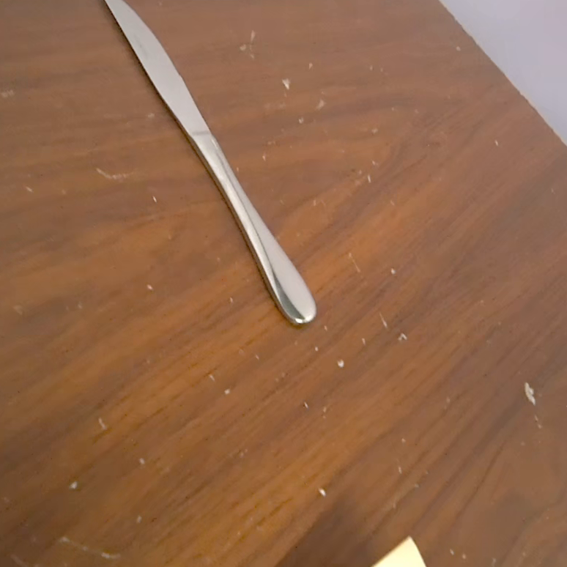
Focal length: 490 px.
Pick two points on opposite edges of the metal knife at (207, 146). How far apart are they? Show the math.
Actual size: about 17.0 cm
Edge pixels: (126, 4), (307, 322)
Size in the image = sqrt((307 - 126)^2 + (322 - 4)^2) = 366 px
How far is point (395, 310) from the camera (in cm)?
23.2
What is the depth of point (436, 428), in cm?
21.3
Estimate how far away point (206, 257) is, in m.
0.200
